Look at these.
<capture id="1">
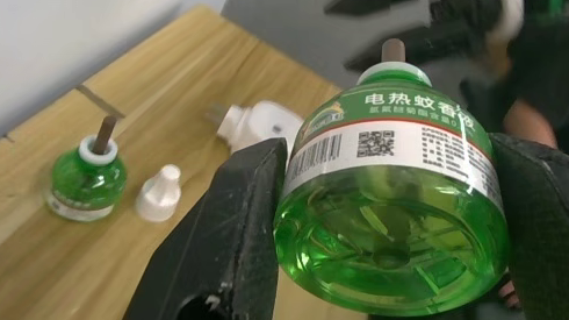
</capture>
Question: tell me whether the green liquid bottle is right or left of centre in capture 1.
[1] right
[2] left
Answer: [1]

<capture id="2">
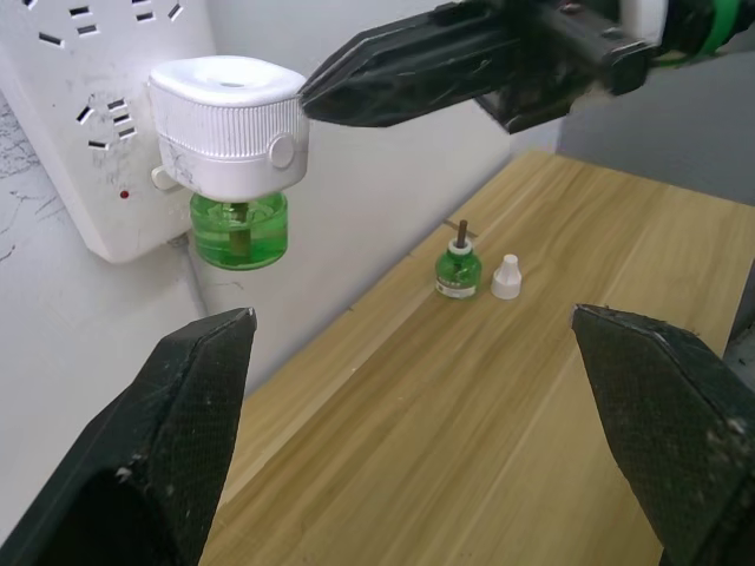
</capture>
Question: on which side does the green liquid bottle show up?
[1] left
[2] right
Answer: [1]

